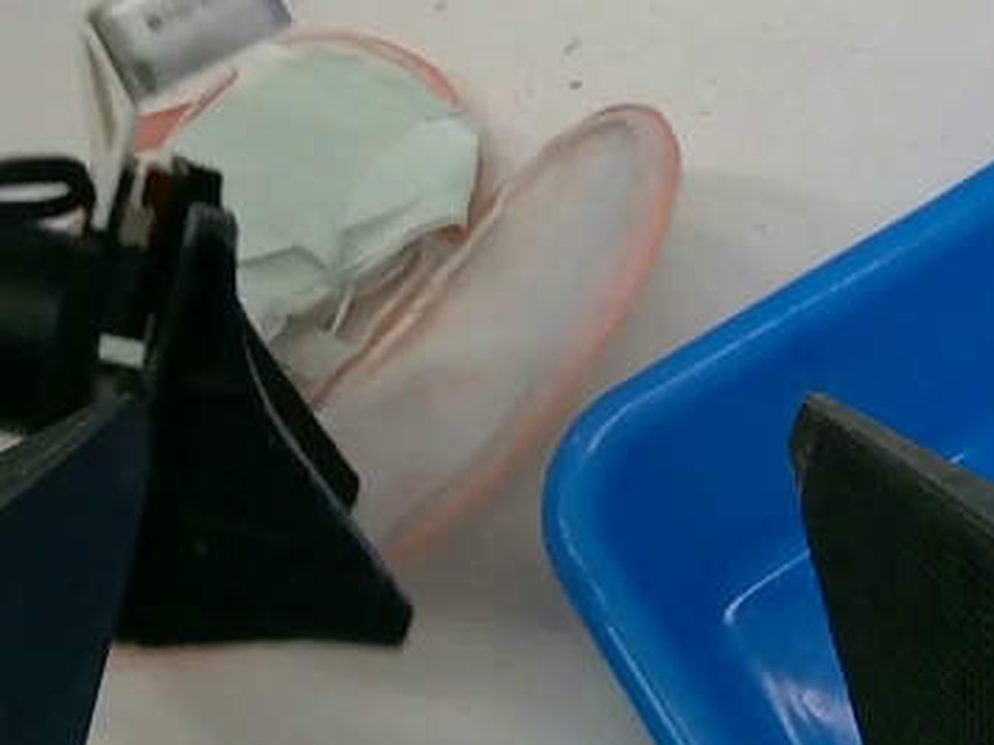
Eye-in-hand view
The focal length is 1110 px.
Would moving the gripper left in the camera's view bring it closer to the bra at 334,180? Yes
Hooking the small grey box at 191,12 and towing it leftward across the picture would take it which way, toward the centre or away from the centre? Away from the centre
